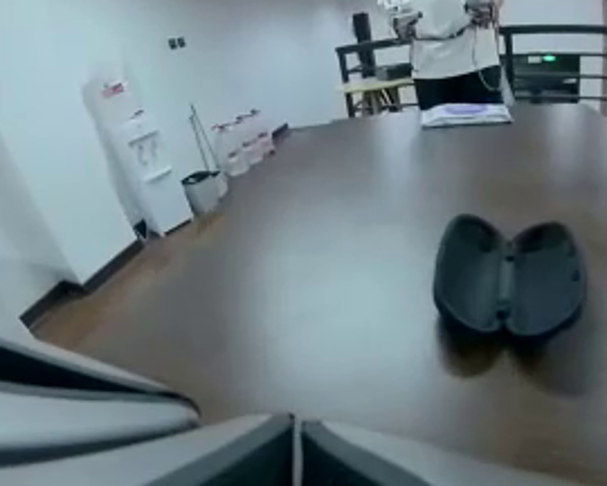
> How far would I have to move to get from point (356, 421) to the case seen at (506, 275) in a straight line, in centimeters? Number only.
20.2
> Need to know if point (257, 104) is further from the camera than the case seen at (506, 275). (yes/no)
yes
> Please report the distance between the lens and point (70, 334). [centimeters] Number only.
166.8
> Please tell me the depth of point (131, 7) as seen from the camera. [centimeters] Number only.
225.7
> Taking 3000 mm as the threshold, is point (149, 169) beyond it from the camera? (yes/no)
no
